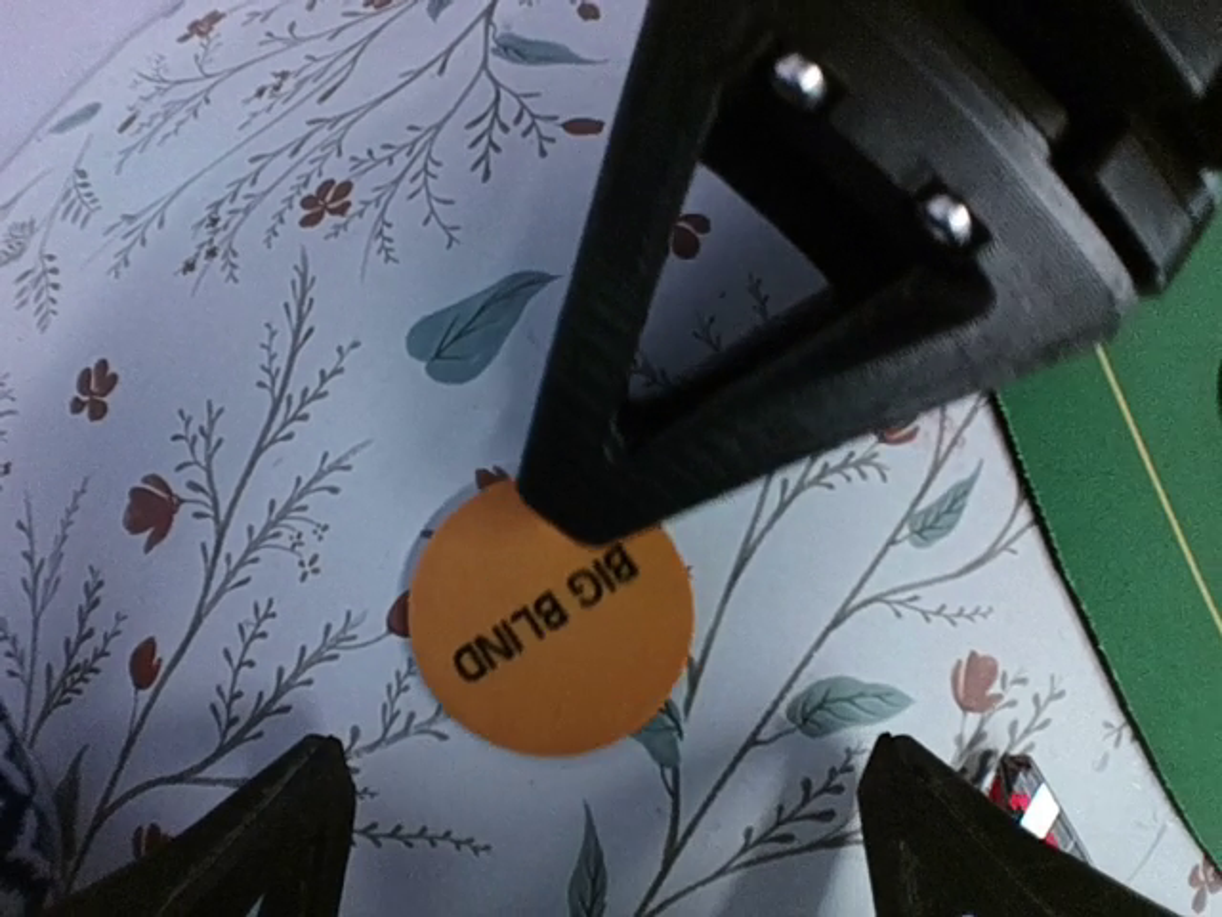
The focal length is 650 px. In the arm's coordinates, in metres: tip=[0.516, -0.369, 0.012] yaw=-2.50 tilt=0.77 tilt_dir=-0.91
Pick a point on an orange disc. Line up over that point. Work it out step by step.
Orange disc: at (548, 640)
Spot straight below the gripper: (608, 772)
Gap right in the picture ≈ -0.010 m
Gap up in the picture ≈ 0.023 m
Picture right, in the arm's axes = (cos(yaw), sin(yaw)) = (cos(-2.50), sin(-2.50)) = (-0.801, -0.598)
Picture up, in the arm's axes = (-sin(yaw), cos(yaw)) = (0.598, -0.801)
Move = gap right * picture right + gap up * picture up = -0.010 * (-0.801, -0.598) + 0.023 * (0.598, -0.801) = (0.022, -0.012) m
New position = tip + move = (0.516, -0.369) + (0.022, -0.012) = (0.538, -0.381) m
Distance to move = sqrt(0.022^2 + (-0.012)^2) = 0.025 m
Lined up before the move (within 0.02 m)? 0.025 >= 0.02, so no
